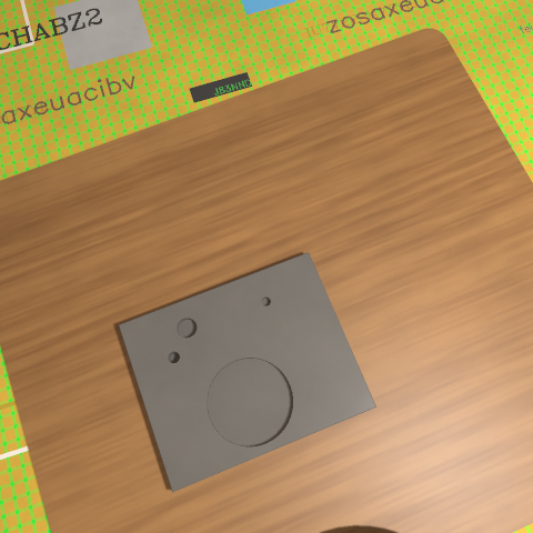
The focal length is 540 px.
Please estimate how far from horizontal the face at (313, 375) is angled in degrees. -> 0 deg
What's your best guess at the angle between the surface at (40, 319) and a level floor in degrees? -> 0 deg
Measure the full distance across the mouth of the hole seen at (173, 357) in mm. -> 7 mm
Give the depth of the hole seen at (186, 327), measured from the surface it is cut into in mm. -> 6 mm
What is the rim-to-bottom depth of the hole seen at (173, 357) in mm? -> 8 mm
